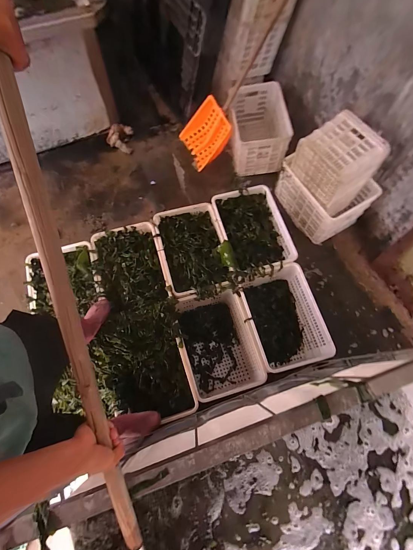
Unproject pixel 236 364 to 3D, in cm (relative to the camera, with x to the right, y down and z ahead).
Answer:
(16.8, 53.2, 142.2)

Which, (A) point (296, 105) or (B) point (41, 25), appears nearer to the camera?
(B) point (41, 25)

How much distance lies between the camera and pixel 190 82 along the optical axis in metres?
1.94

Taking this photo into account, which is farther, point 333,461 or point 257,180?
point 257,180

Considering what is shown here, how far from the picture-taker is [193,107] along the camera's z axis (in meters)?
2.04

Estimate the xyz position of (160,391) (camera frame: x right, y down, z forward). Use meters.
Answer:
(-0.238, 0.608, 1.218)

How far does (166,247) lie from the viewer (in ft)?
4.65

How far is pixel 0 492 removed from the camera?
282mm

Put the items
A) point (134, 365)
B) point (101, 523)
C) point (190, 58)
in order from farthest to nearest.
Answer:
point (190, 58), point (134, 365), point (101, 523)

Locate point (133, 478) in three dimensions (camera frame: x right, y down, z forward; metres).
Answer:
(-0.159, 0.445, 0.487)

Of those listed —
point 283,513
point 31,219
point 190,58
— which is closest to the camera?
point 31,219

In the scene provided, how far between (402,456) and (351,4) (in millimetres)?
2201

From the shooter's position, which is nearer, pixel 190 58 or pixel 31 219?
pixel 31 219

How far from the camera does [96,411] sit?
1.341ft

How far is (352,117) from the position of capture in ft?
4.96

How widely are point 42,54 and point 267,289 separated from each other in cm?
186.9

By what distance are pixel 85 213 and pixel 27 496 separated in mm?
1829

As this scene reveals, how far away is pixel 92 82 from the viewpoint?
1.81m

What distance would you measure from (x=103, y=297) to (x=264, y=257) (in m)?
0.90

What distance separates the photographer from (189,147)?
2.10 meters

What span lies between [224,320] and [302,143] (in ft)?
3.55

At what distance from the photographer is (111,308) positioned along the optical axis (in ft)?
4.12

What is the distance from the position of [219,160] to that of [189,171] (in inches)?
9.53
